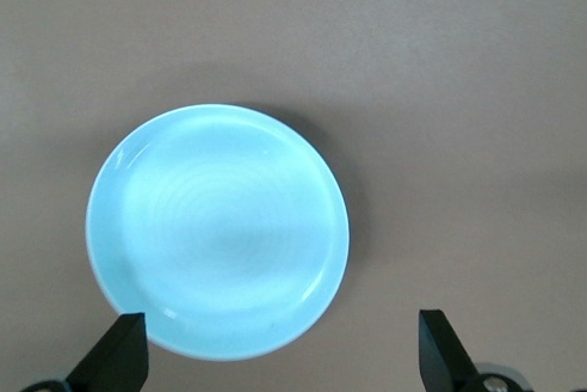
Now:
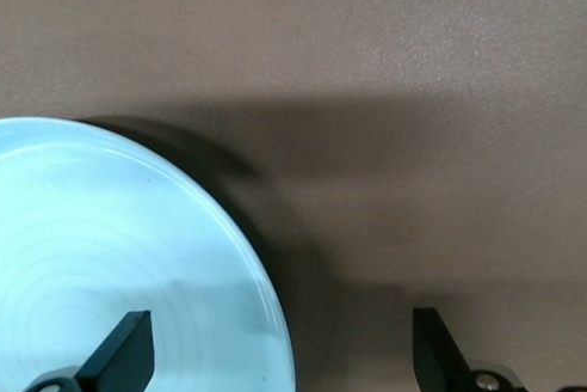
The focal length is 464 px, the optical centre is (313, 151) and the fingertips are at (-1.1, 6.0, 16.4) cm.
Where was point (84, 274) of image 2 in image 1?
[236, 196]
